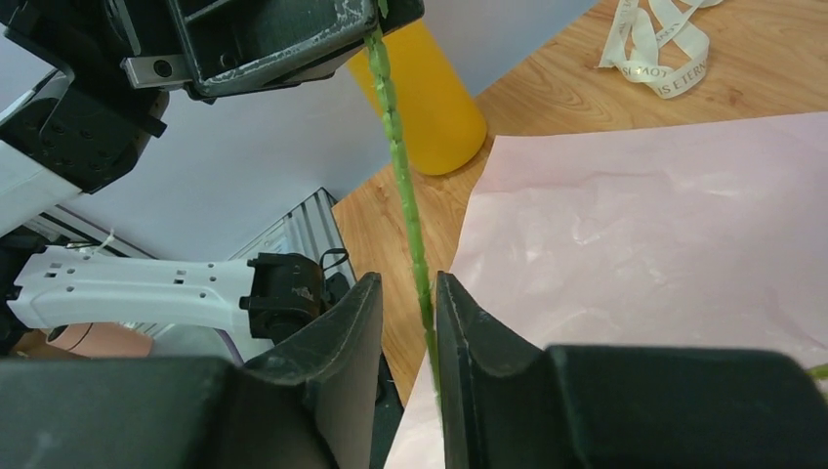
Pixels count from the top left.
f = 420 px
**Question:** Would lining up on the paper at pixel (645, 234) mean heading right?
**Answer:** Yes

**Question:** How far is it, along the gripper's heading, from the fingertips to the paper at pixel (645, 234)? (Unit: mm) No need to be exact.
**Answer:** About 169 millimetres

